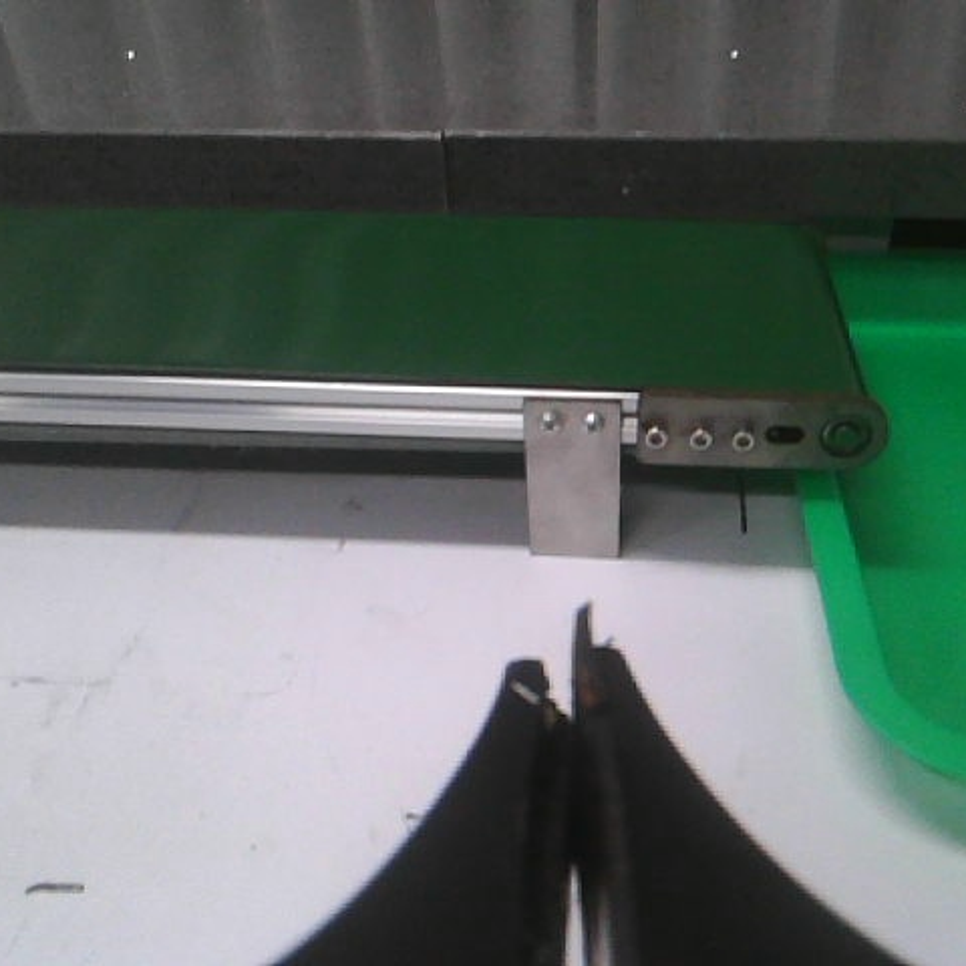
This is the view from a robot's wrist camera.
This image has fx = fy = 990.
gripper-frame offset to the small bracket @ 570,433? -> 0.3 cm right, then 3.9 cm down, then 22.2 cm forward
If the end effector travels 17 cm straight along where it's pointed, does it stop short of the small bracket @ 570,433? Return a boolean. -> True
